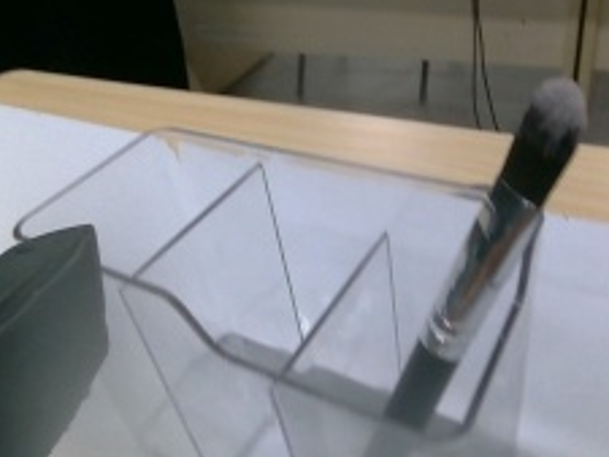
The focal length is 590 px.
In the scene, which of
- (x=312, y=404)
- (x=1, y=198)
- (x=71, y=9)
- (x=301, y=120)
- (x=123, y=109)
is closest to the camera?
(x=312, y=404)

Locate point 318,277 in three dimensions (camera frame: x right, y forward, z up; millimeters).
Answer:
(5, 201, -16)

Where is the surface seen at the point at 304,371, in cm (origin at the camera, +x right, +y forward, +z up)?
(0.0, 14.1, -3.4)

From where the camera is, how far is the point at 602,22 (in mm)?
1226

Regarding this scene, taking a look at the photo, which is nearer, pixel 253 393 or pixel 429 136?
pixel 253 393

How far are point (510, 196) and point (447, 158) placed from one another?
0.833 feet

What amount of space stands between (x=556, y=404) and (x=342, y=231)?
10.3 centimetres

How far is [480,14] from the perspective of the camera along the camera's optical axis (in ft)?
4.32

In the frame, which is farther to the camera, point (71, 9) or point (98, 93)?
point (71, 9)

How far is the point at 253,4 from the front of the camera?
5.133 feet

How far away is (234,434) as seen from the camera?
6.41 inches

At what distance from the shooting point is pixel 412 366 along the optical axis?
0.15m

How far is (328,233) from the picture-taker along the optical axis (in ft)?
0.60

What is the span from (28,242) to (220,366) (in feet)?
0.21

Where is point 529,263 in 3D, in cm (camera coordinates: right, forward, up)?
(5.2, 13.4, -0.8)

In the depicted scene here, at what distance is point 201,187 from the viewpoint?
0.624ft

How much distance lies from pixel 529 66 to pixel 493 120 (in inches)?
9.65

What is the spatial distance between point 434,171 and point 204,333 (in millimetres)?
254

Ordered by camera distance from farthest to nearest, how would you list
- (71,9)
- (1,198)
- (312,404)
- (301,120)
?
(71,9) → (301,120) → (1,198) → (312,404)

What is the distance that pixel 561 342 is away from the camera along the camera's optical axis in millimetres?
227

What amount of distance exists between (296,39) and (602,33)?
758 mm

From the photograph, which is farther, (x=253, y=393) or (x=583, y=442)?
(x=583, y=442)

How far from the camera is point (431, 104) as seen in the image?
5.812 ft
